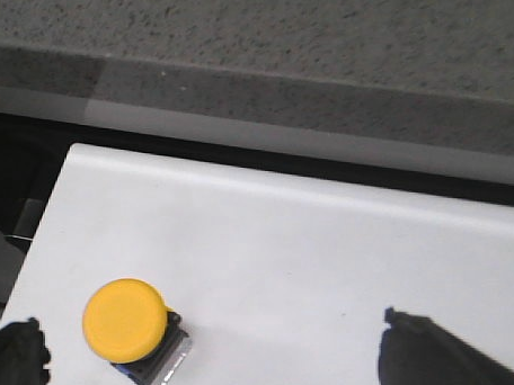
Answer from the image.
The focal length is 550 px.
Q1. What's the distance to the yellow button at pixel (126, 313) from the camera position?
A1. approx. 0.246 meters

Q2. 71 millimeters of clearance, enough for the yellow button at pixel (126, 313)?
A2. yes

